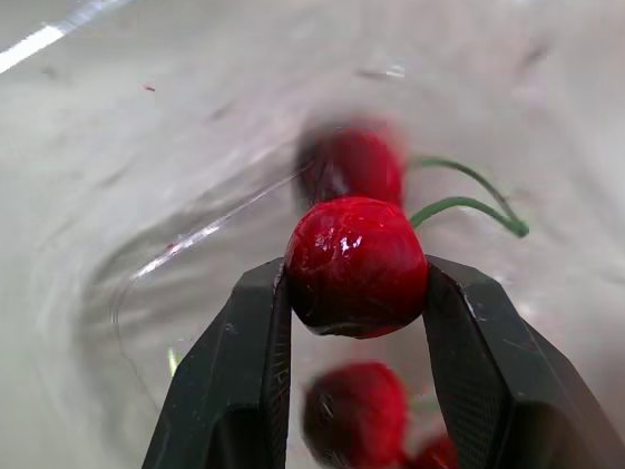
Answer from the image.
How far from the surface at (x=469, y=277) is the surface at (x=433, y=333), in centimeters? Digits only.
1.5
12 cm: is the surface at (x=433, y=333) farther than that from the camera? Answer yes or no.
No.
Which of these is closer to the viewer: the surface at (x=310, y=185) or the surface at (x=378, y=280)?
surface at (x=378, y=280)
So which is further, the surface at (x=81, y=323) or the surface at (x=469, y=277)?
surface at (x=81, y=323)
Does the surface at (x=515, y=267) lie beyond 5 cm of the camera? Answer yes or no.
Yes.
